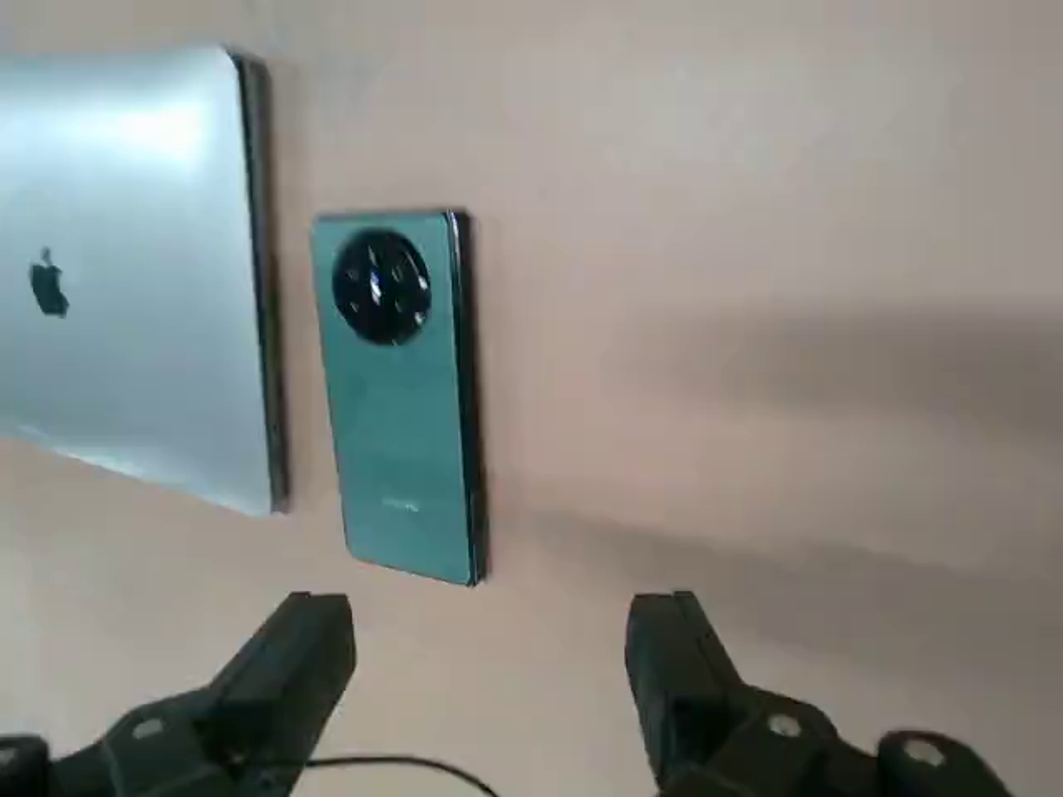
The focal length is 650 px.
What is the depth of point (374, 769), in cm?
34.3
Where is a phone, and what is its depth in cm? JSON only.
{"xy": [399, 399], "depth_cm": 25.9}
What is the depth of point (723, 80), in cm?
19.0
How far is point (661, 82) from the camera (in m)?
0.197
